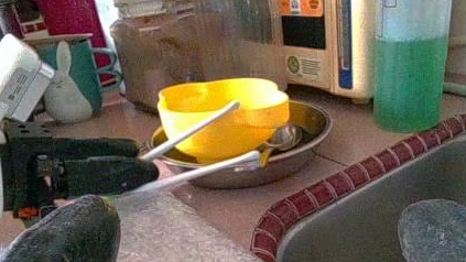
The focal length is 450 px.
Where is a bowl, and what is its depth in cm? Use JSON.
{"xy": [186, 104], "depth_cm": 44.2}
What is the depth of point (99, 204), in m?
0.097
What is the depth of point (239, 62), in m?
0.515
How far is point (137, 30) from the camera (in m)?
0.499
